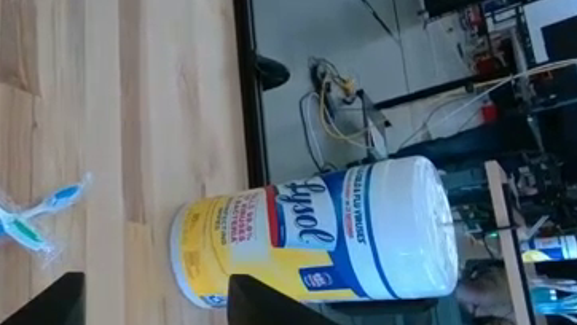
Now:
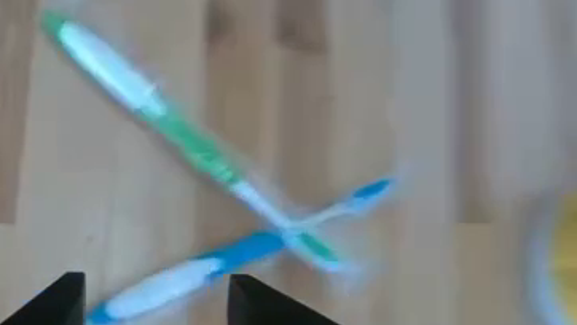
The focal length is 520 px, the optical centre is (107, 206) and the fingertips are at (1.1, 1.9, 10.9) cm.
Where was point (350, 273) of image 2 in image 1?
[52, 253]
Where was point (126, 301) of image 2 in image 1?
out of view
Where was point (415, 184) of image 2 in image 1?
[96, 191]
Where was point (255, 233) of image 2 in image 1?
out of view
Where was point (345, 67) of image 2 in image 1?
[49, 104]
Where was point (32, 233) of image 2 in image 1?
out of view
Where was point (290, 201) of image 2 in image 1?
[9, 198]
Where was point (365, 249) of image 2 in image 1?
[63, 236]
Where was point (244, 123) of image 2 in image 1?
out of view
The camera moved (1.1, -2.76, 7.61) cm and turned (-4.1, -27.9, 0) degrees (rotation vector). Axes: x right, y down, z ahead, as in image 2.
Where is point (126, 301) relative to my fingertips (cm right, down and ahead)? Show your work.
Same point in image 1: out of view, so can't triangulate
Estimated depth ≈ 23.6 cm
Right of the camera = (x - centre x) * depth / focal length = (126 - 107) * 23.6 / 520 = 0.9 cm
Down from the camera = (y - centre y) * depth / focal length = (301 - 206) * 23.6 / 520 = 4.3 cm
From the fingertips = (right, down, depth) - fingertips = (0.9, 4.3, 23.6) - (1.1, 1.9, 10.9) = (-0.2, 2.4, 12.7) cm
Between the fingers? no
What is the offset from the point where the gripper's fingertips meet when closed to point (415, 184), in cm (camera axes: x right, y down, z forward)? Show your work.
Same point in image 1: (96, 191)
Lens distortion: small
Corrected for the turn = (96, 191) rotated by (4.1, 27.9, 0) degrees = (369, 149)
Disparity in x = 369 - 415 = -46 px
Pixels from centre = 369 - 107 = 262 px
Depth = (focal length * move right - pixels from centre * move ahead) / disparity = (520 * 1.1 - 262 * 7.61) / (-46) = (572 - 1993.82) / (-46) = -1421.82 / (-46) = 30.9 cm
Right of the camera ≈ 18.5 cm
Down from the camera ≈ -1.3 cm
From the fingertips = (right, down, depth) - fingertips = (18.5, -1.3, 30.9) - (1.1, 1.9, 10.9) = (17.4, -3.2, 20.0) cm
Between the fingers? no
